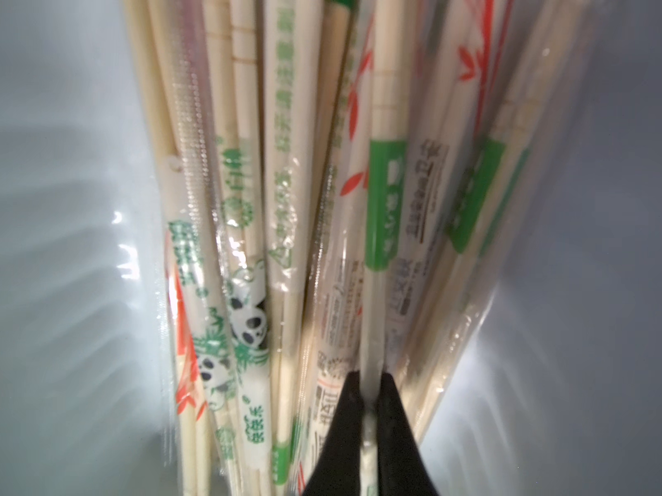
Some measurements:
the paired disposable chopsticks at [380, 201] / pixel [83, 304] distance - 11.0 cm
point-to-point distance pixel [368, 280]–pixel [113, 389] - 12.4 cm
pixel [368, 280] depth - 8.0 cm
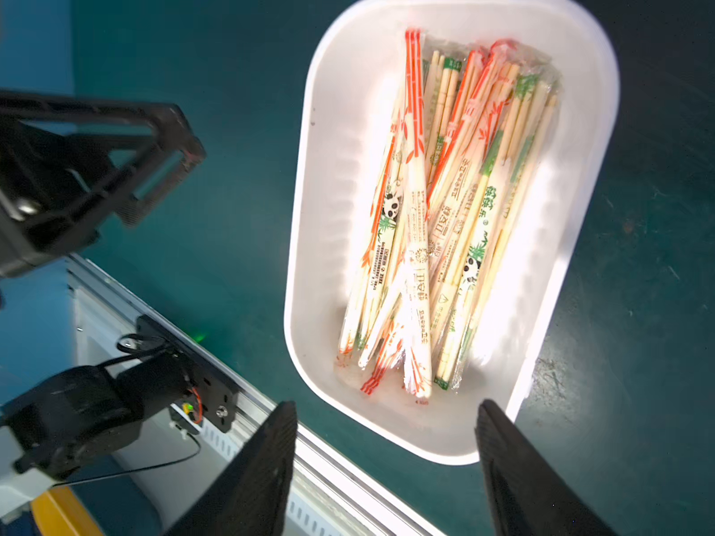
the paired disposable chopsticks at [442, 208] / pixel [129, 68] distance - 41.1 cm
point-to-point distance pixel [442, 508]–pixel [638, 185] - 28.3 cm
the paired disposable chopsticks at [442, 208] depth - 20.0 cm
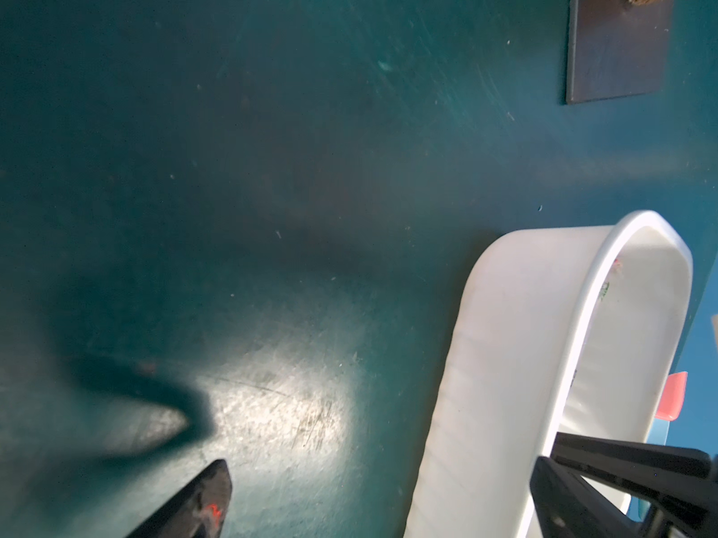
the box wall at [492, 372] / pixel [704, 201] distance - 48.3 cm
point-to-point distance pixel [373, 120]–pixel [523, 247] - 8.2 cm
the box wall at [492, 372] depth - 12.4 cm
